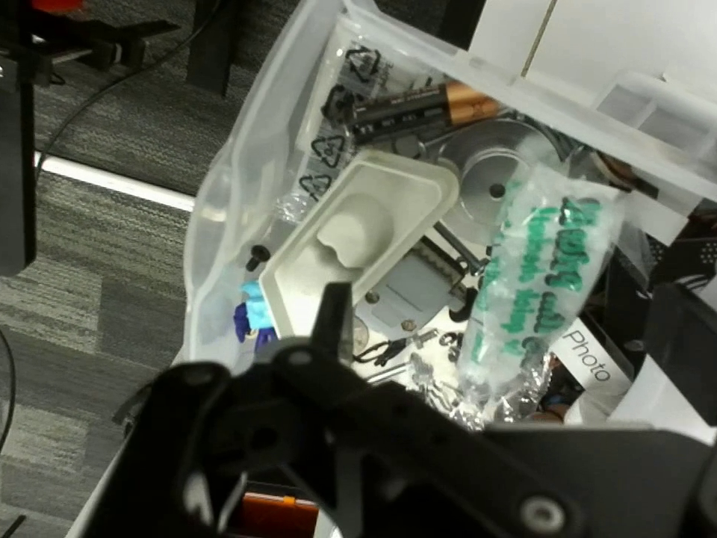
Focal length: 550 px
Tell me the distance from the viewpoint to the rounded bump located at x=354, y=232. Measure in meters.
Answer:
0.204 meters
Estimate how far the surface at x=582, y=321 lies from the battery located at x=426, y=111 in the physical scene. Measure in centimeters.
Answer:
9.1 centimeters
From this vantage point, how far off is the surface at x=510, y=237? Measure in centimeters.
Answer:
17.4 centimeters
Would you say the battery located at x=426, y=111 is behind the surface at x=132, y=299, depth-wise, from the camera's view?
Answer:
nope
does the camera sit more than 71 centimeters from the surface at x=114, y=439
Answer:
yep
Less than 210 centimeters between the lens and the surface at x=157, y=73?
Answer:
yep
